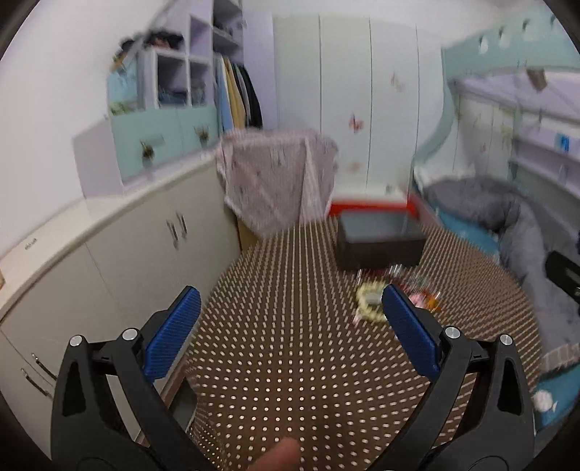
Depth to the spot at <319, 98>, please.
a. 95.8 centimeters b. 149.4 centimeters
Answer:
b.
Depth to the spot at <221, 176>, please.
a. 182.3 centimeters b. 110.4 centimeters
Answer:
b.
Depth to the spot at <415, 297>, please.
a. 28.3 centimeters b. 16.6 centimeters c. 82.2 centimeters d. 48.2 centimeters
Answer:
a.
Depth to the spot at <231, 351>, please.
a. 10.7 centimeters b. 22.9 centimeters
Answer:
b.
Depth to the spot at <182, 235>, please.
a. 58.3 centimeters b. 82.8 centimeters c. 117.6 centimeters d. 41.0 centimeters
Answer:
b.
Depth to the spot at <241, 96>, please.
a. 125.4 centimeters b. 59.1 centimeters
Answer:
a.
